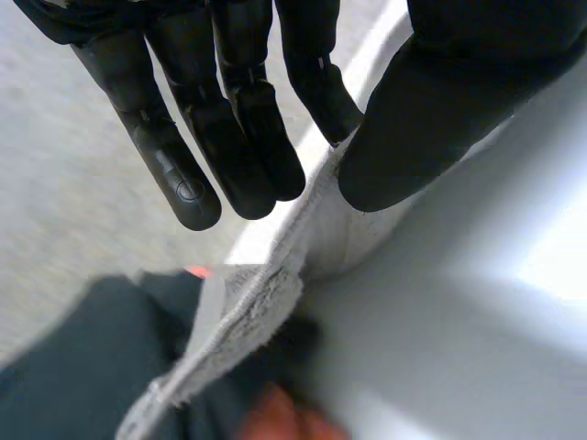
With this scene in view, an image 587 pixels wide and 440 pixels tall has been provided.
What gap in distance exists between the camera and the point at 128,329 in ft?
0.742

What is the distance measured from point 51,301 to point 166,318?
39.8 cm

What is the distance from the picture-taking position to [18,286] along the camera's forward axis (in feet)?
1.736

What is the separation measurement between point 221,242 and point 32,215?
0.945 ft

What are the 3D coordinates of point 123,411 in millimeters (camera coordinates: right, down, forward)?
(-90, 100, 189)

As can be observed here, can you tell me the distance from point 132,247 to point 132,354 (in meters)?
0.414

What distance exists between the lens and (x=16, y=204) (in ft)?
1.715

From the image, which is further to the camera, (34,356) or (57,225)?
(57,225)

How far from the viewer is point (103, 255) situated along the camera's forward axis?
573 mm

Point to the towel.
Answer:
[276, 276]

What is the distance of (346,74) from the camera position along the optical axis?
71.0 centimetres

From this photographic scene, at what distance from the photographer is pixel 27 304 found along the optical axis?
0.535m

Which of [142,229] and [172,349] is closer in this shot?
[172,349]

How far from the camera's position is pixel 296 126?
69.7cm

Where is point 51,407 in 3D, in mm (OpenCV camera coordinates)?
(-130, 99, 191)

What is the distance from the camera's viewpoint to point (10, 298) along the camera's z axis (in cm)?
52.6
